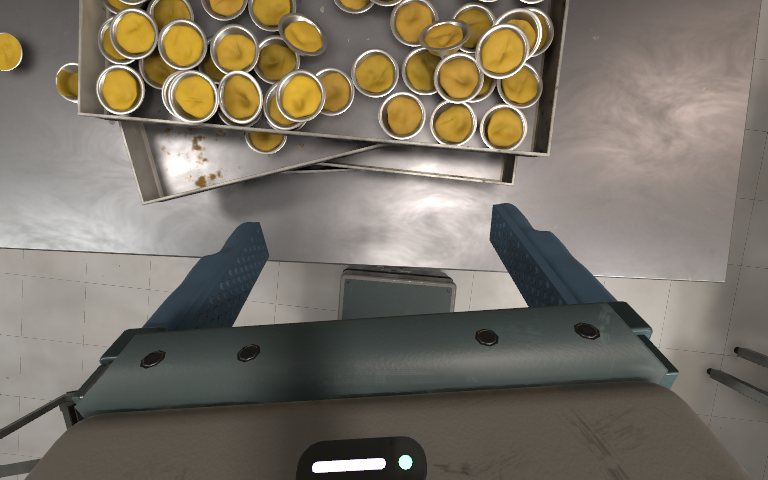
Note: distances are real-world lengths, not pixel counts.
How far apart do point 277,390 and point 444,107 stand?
45.6 centimetres

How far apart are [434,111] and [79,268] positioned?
179.5cm

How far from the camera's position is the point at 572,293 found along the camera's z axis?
0.323ft

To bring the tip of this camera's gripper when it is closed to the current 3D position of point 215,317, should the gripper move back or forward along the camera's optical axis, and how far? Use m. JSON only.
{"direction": "back", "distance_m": 0.049}

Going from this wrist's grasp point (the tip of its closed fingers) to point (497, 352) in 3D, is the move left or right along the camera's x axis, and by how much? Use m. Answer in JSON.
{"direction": "right", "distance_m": 0.026}

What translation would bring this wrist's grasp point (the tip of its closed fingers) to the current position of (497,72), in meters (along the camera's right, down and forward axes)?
(0.146, -0.206, 0.255)

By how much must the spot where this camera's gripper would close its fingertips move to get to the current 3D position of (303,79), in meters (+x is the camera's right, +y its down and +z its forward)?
(-0.096, -0.194, 0.248)

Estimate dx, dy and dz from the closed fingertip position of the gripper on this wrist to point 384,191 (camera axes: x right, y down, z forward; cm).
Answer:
(0.4, -8.2, 42.8)

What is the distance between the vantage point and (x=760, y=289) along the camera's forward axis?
145.4cm

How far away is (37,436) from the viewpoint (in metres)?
1.55

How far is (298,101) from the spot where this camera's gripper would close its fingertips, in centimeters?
32.6

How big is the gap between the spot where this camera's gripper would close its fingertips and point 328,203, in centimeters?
44.5

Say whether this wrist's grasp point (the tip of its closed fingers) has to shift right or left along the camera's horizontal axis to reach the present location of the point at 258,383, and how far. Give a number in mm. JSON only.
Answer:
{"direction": "left", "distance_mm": 21}

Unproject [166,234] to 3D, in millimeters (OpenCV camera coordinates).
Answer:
(-394, -10, 603)

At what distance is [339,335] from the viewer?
0.07 metres

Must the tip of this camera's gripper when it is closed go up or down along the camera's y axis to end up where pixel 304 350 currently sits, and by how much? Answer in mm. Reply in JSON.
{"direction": "down", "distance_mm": 28}

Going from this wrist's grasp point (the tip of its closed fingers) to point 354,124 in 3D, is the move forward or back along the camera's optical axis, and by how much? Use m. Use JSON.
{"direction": "forward", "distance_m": 0.302}

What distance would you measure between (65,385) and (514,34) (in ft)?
7.16

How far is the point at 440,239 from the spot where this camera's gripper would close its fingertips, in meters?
0.45

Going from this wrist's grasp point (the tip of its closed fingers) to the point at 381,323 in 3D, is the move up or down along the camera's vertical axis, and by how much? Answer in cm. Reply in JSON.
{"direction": "down", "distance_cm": 2.3}
